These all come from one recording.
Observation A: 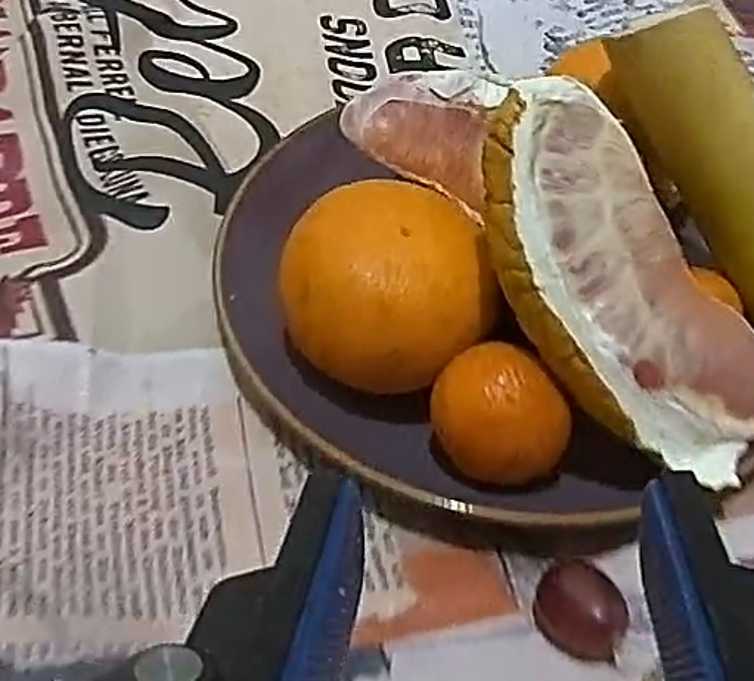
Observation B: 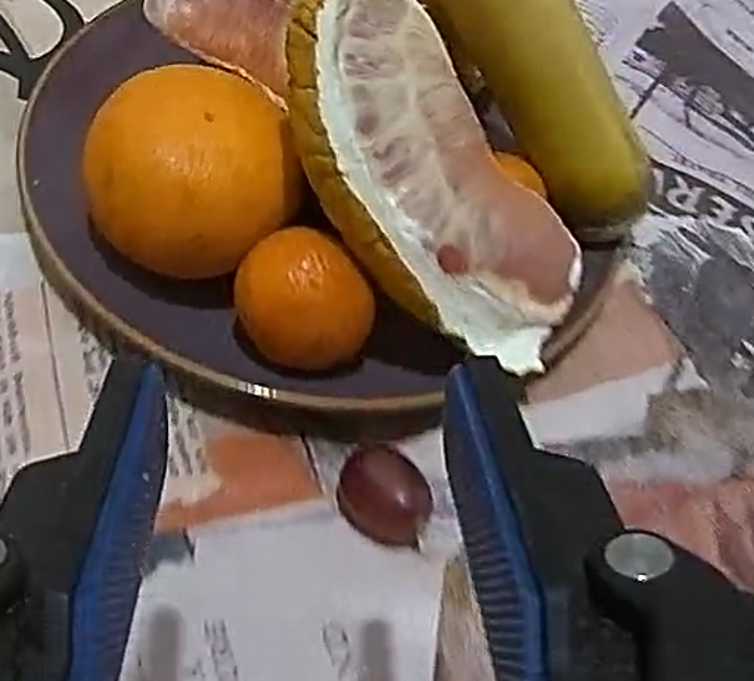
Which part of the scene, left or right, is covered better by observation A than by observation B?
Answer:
Left
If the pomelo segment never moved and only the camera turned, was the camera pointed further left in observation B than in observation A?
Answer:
No
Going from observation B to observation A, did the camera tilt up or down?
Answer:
Up
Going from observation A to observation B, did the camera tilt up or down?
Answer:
Down
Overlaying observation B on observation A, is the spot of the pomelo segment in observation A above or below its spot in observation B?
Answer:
Below
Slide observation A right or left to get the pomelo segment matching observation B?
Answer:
Left
